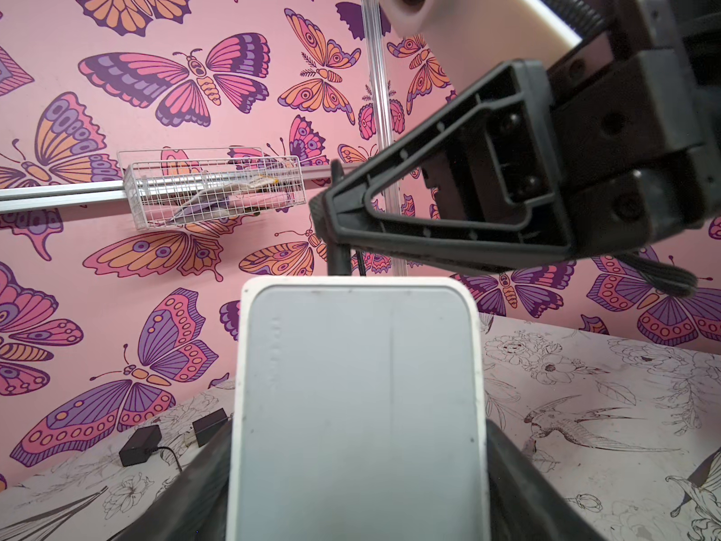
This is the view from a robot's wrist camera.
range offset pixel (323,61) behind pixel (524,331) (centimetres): 14.0
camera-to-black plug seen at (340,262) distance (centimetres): 9.9
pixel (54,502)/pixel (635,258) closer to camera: pixel (635,258)
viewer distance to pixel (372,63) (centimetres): 89.7
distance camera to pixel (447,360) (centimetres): 8.9
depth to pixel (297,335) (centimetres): 8.6
